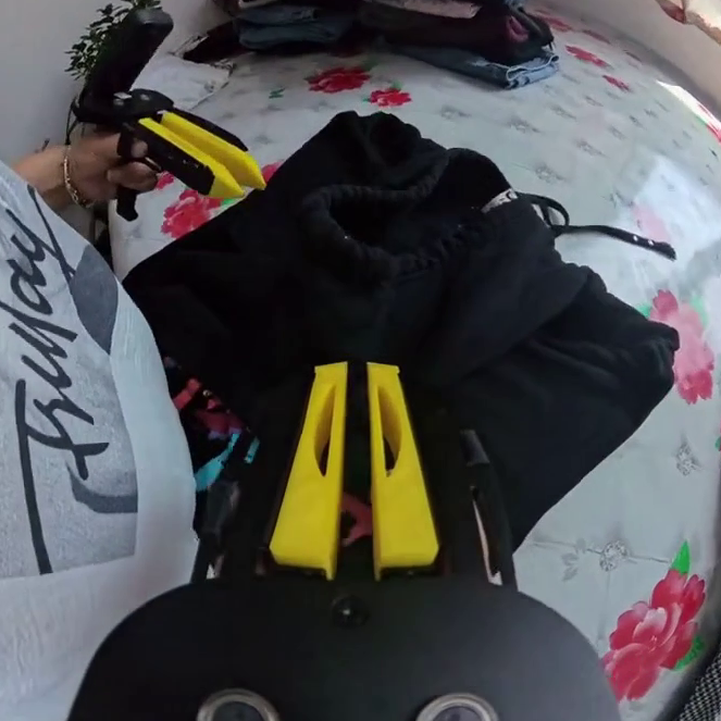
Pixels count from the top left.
Q: What is the distance between the camera and the surface at <253, 315>?
A: 26.8cm
Q: What is the distance between the camera and the surface at <580, 538>?
A: 19.9cm
Q: What is the distance between the camera and the surface at <559, 326>?
A: 23.5cm
Q: What is the distance between the camera and the surface at <280, 104>?
A: 43.3cm
Q: What is the distance between the camera and the surface at <190, 357>?
A: 27.3cm
Q: What is the distance between the camera and the surface at <185, 385>?
A: 27.2cm
Q: need distance the surface at <580, 538> to the surface at <253, 315>
A: 35.8cm
Q: i need the depth for the surface at <197, 601>
A: 4.1cm
